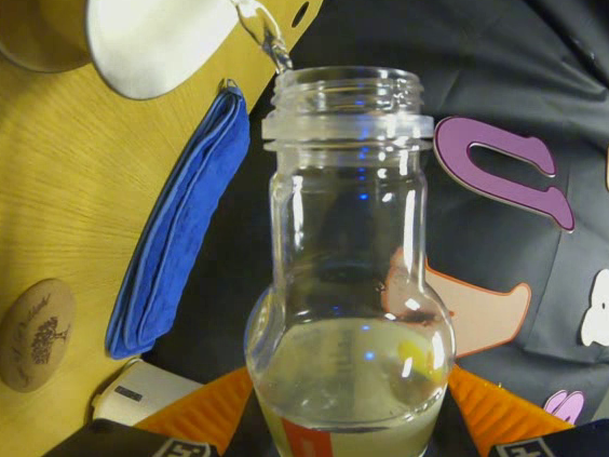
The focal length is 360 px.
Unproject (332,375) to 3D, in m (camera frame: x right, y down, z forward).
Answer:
(0.006, 0.043, 0.082)

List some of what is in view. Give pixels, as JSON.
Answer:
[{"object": "coaster", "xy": [34, 334]}, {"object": "water bottle", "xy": [352, 287]}]

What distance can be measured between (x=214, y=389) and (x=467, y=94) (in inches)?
29.86

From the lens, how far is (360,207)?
8.2 cm

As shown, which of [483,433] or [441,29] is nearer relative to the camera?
[483,433]

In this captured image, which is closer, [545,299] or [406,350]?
[406,350]

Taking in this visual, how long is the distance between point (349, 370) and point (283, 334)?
0.068 ft

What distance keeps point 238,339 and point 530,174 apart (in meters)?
0.699

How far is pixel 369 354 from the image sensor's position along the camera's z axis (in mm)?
81

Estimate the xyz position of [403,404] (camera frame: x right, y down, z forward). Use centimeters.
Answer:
(2.5, 5.5, 8.0)

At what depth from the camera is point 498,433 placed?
7.4cm

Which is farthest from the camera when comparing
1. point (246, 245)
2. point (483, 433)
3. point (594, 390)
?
point (594, 390)

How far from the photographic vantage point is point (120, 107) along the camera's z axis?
0.218m

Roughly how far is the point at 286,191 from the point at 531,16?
86.7 centimetres

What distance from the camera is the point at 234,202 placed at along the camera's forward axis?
1.834 ft

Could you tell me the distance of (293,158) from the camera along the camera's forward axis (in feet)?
0.267

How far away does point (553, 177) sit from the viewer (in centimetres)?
64.5

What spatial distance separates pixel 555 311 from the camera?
61.0cm
